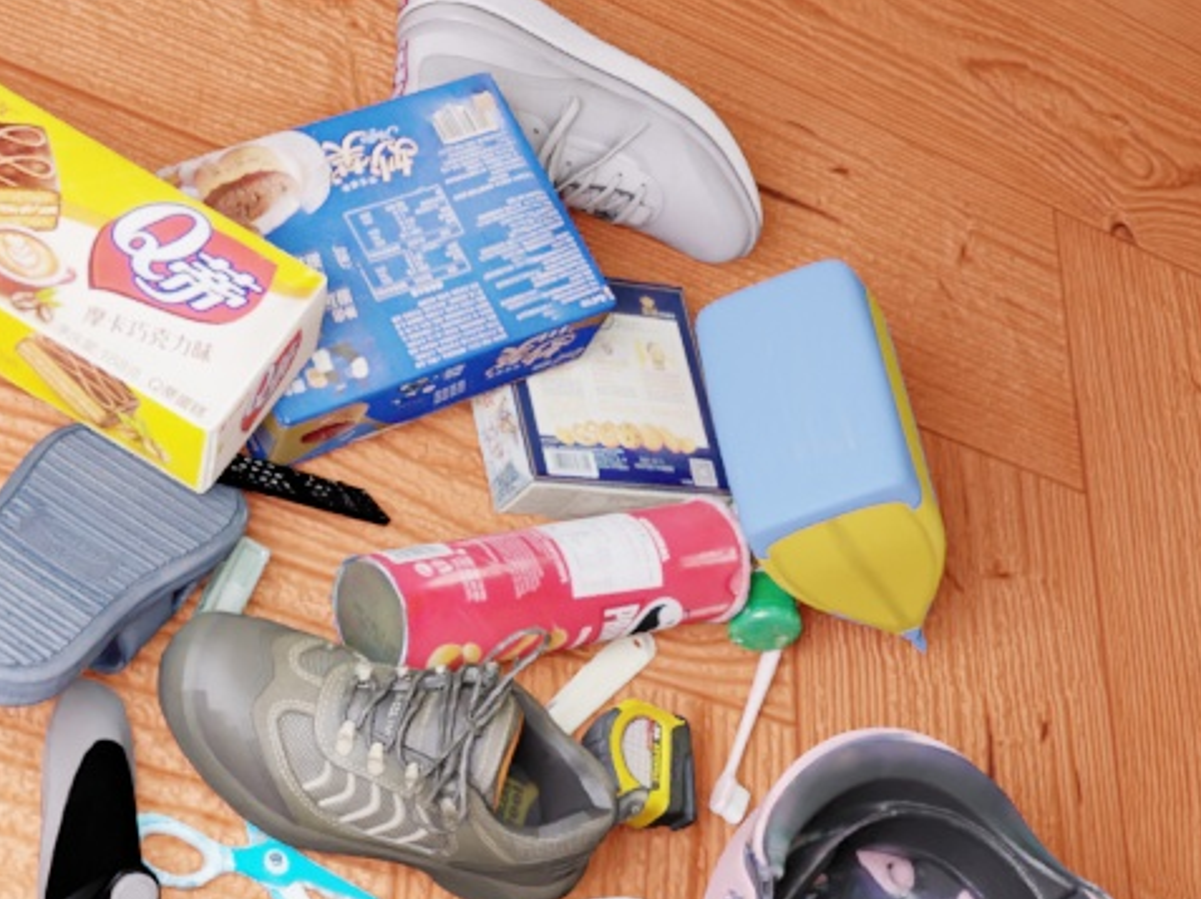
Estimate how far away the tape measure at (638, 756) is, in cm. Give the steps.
Edges: (638, 699), (639, 828)
Real size across the view ≈ 6.8 cm
Apparent size = √((639 − 638)² + (828 − 699)²) = 129 px
Focal length ≈ 2310 px
Distance = focal length × real size / apparent size = 2310 × 6.8 / 129 = 121.8 cm
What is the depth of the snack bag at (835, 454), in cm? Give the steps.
Edges: (813, 263), (919, 646)
Real size across the view ≈ 22.8 cm
Apparent size = √((919 − 813)² + (646 − 263)²) = 397 px
Distance = focal length × real size / apparent size = 2310 × 22.8 / 397 = 132.7 cm
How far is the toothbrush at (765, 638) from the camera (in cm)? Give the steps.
Edges: (779, 585), (712, 810)
Real size across the view ≈ 13.4 cm
Apparent size = √((779 − 712)² + (810 − 585)²) = 235 px
Distance = focal length × real size / apparent size = 2310 × 13.4 / 235 = 131.7 cm
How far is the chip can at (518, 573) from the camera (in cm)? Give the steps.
Edges: (337, 629), (749, 560)
Real size across the view ≈ 22.2 cm
Apparent size = √((749 − 337)² + (629 − 560)²) = 418 px
Distance = focal length × real size / apparent size = 2310 × 22.2 / 418 = 122.7 cm
